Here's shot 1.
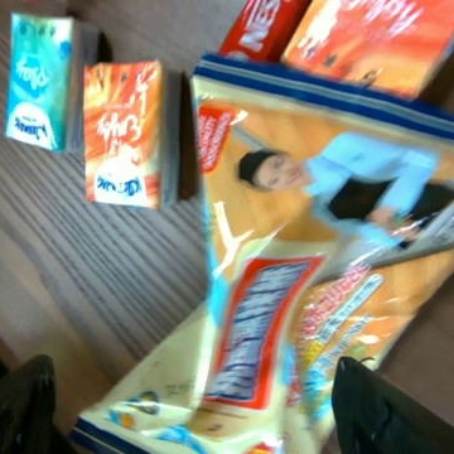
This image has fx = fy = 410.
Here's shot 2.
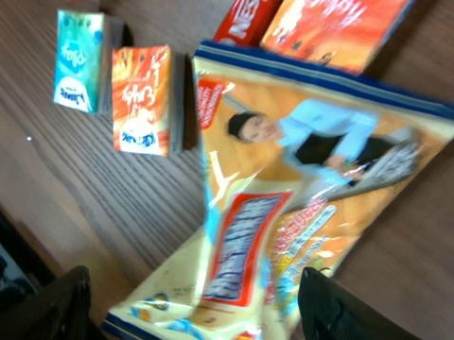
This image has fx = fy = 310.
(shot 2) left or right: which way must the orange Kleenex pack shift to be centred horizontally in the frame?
Right
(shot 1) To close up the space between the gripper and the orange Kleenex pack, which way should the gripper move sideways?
Left
